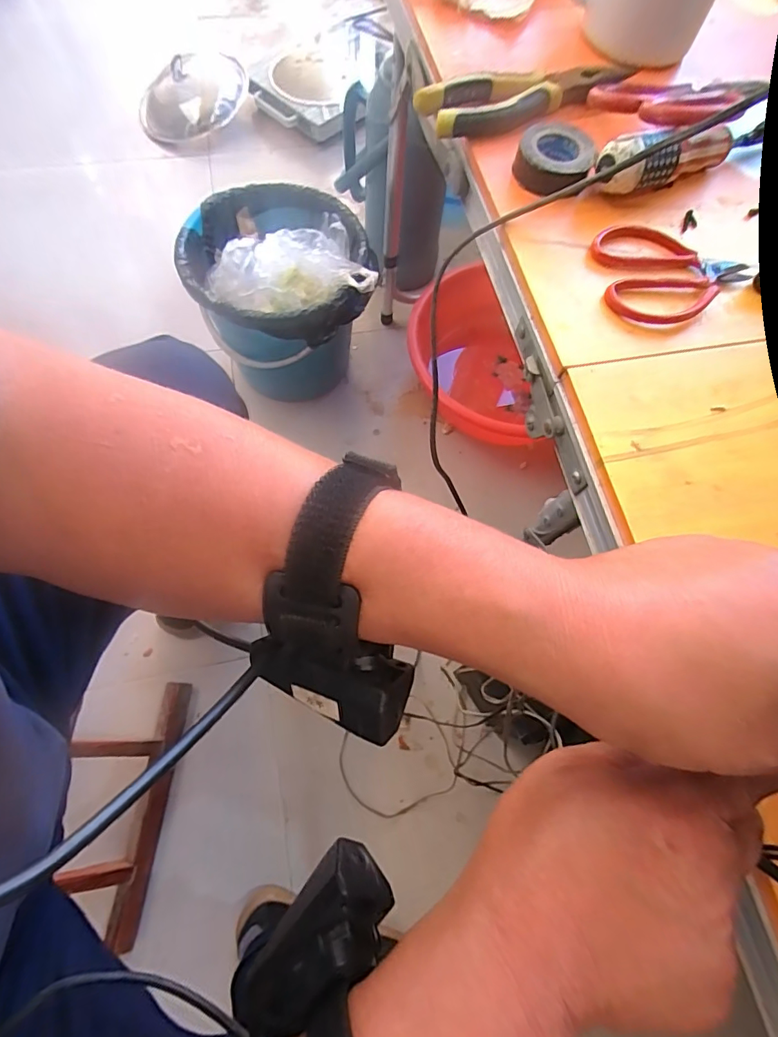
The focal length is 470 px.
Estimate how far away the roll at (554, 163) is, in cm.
32.7
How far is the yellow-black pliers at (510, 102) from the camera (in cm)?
35.5
